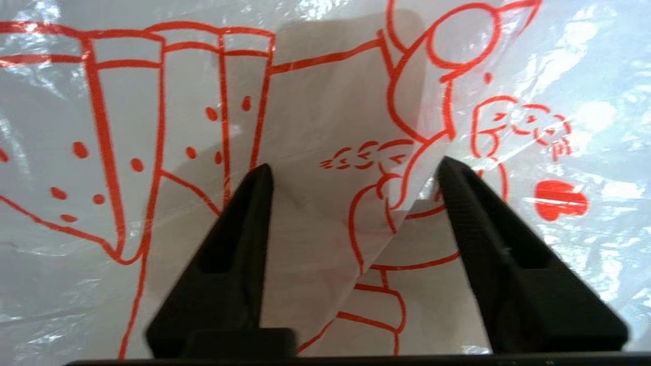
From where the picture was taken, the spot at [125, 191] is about 132 millimetres away.
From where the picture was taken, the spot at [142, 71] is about 120 millimetres away.
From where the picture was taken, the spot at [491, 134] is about 127 millimetres away.
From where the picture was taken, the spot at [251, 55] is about 120 millimetres away.
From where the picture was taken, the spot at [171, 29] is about 116 millimetres away.
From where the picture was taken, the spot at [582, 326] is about 67 millimetres away.
